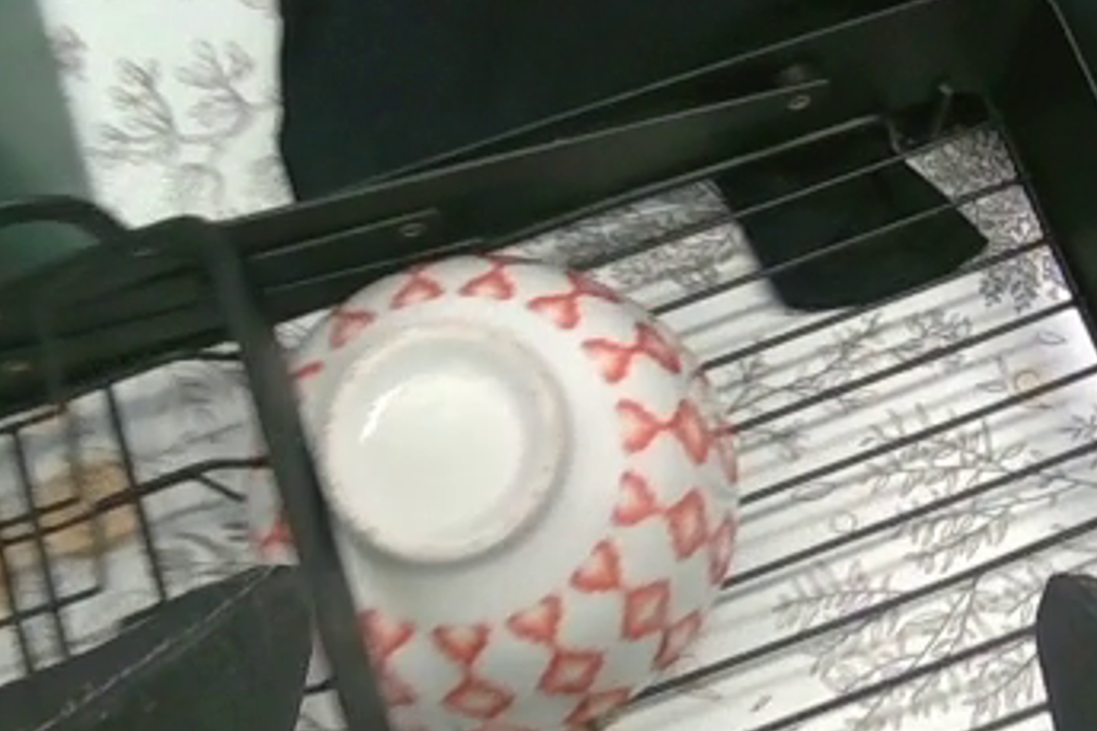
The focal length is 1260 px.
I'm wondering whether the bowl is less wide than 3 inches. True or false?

False.

